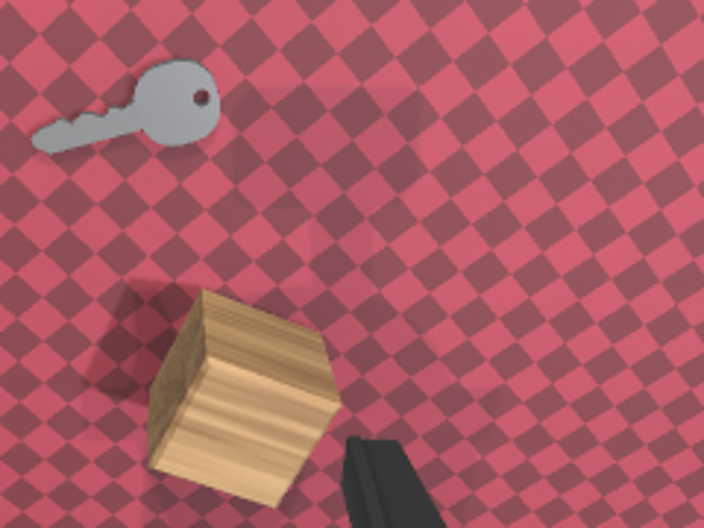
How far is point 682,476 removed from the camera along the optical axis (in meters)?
0.29

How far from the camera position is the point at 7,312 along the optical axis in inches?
8.76

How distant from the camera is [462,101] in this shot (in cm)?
22.0

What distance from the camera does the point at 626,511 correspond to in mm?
293

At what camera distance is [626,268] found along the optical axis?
0.25 metres

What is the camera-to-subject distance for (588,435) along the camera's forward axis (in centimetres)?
27.6
